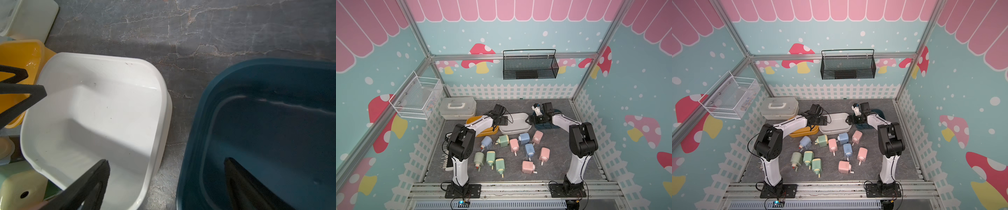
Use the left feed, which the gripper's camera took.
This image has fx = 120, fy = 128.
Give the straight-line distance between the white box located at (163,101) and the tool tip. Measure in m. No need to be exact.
The Euclidean distance from the gripper fingertips to the white box located at (163,101) is 0.06 meters.
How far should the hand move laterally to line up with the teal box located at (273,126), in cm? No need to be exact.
The lateral shift required before the jaws line up with the teal box located at (273,126) is 12 centimeters right.
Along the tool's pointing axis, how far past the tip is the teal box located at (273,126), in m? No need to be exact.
In the pointing direction, the distance still to close between the jaws and the teal box located at (273,126) is 0.05 meters.
